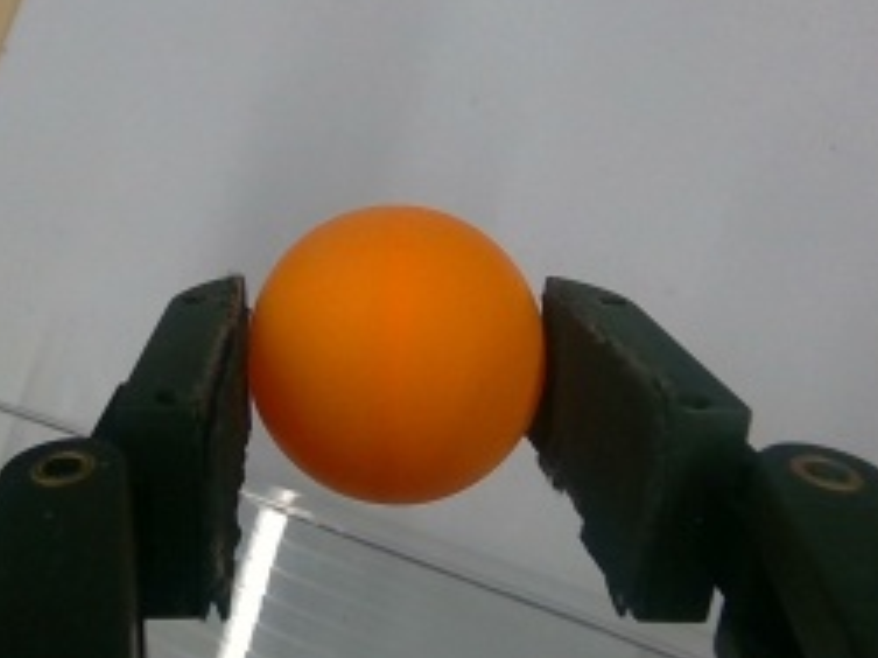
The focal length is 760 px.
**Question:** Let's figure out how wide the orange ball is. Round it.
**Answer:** Somewhere near 3 cm.

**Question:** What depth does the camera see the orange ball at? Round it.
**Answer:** Depth: 8 cm.

